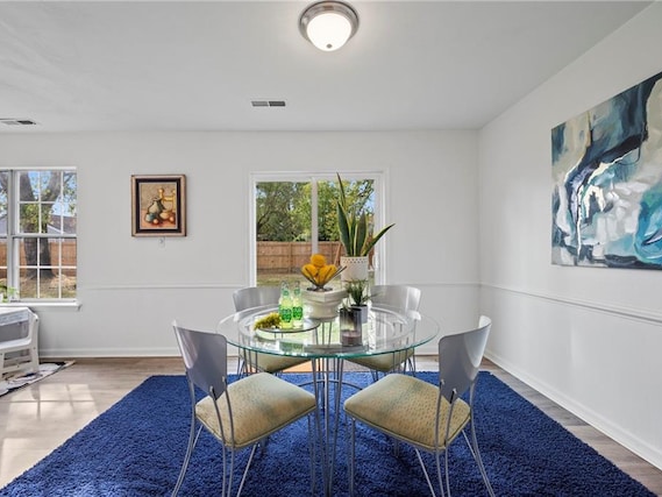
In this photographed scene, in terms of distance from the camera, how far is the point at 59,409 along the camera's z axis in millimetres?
2396

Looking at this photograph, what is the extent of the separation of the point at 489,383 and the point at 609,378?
35.5 inches

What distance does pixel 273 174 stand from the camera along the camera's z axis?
364cm

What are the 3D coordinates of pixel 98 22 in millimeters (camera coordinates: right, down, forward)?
(-1280, -1238, 1768)

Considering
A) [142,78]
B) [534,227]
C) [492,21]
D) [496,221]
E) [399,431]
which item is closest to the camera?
[399,431]

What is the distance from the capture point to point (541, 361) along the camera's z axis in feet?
9.04

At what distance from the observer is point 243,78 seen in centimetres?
242

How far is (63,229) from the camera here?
11.8 ft

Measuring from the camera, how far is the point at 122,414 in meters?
2.31

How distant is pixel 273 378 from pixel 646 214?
7.12ft

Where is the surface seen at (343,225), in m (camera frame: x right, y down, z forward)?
(0.08, -0.15, 2.17)

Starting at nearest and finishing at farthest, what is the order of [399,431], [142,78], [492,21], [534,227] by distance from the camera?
[399,431] → [492,21] → [142,78] → [534,227]

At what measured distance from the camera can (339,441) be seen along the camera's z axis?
207cm

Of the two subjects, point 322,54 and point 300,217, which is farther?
point 300,217

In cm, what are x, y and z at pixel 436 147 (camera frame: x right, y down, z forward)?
(114, -110, 367)

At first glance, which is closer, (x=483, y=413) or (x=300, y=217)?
(x=483, y=413)

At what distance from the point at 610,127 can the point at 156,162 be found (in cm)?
385

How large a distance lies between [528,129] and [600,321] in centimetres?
161

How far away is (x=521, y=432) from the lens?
7.14ft

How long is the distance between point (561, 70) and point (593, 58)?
0.91 ft

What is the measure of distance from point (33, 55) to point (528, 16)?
9.82 ft

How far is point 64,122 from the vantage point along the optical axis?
3.19m

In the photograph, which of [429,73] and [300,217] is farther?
[300,217]
